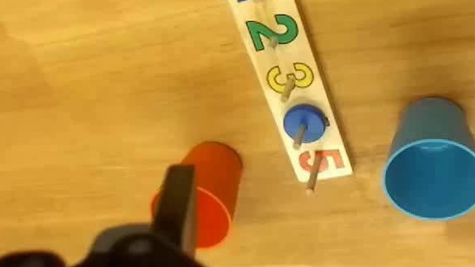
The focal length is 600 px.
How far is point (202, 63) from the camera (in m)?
0.543
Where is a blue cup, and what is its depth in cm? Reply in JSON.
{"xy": [435, 172], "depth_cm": 50.7}
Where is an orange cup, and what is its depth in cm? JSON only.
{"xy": [214, 160], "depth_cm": 55.8}
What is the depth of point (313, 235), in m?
0.624
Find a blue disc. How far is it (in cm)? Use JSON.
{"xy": [305, 113], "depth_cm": 52.4}
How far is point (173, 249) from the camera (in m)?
0.113
